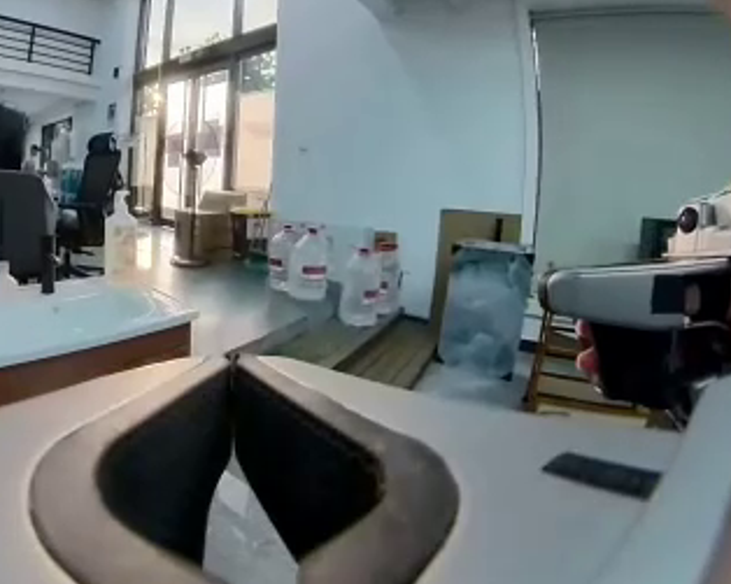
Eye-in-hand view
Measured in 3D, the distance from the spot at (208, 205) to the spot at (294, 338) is 2.16 m.
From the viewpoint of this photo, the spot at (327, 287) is 2.95 m away.
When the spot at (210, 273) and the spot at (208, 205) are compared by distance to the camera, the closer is the spot at (210, 273).
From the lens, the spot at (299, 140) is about 3.23 m away.
